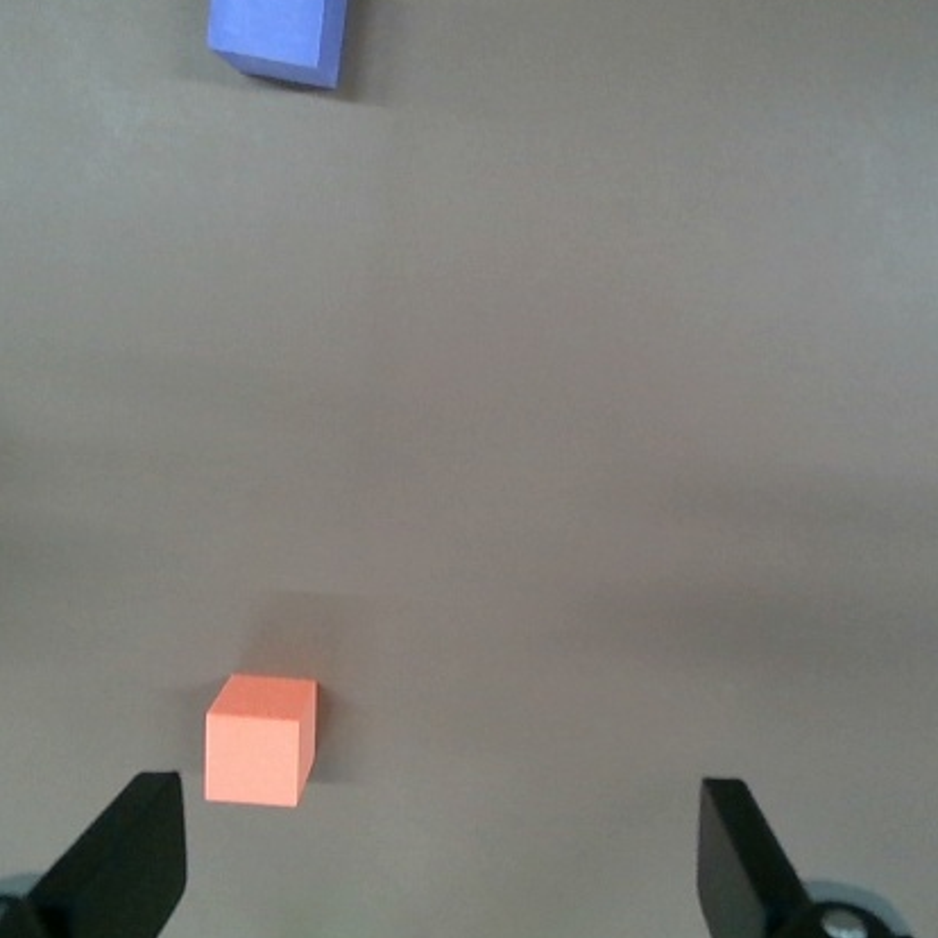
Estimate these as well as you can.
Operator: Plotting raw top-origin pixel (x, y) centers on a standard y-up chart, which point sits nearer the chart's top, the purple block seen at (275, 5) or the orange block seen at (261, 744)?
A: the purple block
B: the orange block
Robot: B
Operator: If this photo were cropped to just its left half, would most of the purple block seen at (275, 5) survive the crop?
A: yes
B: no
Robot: A
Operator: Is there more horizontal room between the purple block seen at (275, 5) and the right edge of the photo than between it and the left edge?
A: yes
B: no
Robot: A
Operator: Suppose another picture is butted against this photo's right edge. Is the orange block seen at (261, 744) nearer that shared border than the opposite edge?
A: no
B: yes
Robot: A
